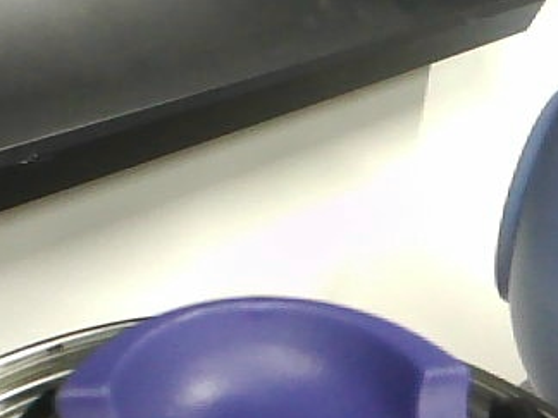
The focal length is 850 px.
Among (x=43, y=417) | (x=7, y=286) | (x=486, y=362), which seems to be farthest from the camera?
(x=486, y=362)

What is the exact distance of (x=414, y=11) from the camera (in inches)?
16.32

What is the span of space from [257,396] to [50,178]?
195 mm

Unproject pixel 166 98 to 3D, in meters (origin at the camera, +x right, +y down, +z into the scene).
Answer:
(-0.042, -0.041, 0.316)

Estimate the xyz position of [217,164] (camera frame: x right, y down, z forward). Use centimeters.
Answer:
(-3.0, -2.2, 42.3)

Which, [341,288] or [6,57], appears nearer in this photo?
[6,57]

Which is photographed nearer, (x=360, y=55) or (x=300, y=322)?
(x=300, y=322)

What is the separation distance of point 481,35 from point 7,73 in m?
0.257

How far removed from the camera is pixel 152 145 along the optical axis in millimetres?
314

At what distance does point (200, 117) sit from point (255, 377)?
0.222 metres

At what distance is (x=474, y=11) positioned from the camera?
0.434 metres

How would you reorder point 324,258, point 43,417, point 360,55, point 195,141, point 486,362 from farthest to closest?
point 486,362
point 324,258
point 360,55
point 195,141
point 43,417

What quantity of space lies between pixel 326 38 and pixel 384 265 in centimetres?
19.5

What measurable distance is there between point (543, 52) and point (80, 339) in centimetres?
52.9

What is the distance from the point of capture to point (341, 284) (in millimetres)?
503

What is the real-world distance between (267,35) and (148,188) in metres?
0.093

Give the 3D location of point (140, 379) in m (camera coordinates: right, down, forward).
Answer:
(-0.017, 0.021, 0.106)

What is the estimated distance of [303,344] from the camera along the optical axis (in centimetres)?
11.4

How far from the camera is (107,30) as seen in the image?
0.315 meters

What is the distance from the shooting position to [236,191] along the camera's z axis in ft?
1.426

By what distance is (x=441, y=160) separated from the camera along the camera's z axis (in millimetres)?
553

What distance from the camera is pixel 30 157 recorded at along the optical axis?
27.5cm

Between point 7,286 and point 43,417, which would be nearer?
point 43,417
